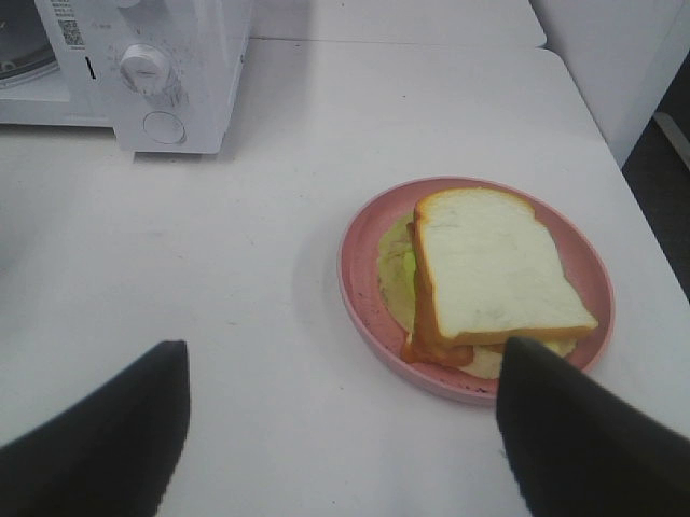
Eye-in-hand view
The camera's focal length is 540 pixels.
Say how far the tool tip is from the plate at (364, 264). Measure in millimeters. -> 315
